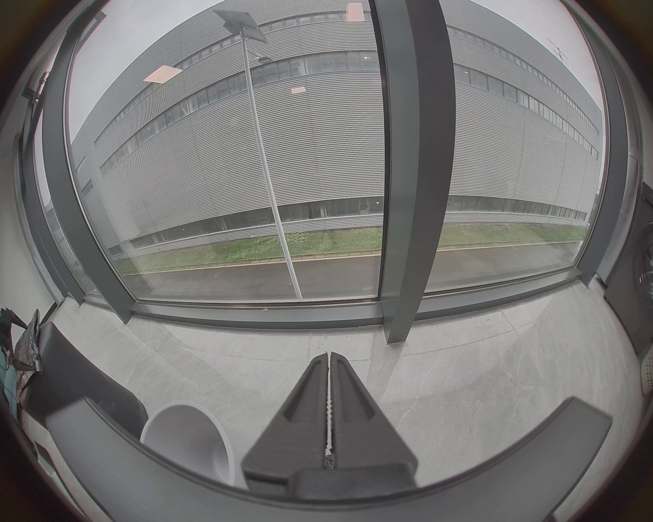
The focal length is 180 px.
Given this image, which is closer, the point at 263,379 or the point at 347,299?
the point at 263,379

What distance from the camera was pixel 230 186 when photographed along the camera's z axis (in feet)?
1.389

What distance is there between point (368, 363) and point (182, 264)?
2.557 feet

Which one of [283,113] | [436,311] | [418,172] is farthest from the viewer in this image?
[436,311]

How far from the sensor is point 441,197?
0.856 ft

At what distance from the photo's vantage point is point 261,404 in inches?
16.16

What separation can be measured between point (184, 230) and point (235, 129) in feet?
1.245

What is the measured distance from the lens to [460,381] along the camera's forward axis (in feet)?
1.253

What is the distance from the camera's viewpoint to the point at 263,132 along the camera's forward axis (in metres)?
0.348

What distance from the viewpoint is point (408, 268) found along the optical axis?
35.2 centimetres

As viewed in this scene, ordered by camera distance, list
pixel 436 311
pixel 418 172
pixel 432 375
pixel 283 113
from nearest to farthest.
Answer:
pixel 418 172 → pixel 283 113 → pixel 432 375 → pixel 436 311

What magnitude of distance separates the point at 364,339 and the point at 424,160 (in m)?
0.536

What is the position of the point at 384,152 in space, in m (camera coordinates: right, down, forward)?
(0.139, -0.263, 0.371)

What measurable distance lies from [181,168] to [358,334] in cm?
77.3

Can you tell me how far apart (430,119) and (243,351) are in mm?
786

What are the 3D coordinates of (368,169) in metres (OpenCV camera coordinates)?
(0.104, -0.229, 0.397)

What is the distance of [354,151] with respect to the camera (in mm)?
374

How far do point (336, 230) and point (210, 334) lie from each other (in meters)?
0.649

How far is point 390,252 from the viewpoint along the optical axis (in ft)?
1.464

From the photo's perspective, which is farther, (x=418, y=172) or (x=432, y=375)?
(x=432, y=375)

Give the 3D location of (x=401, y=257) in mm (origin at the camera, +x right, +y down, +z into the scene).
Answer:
(165, -9, 369)

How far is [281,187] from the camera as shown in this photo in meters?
0.428

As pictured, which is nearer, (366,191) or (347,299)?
(366,191)
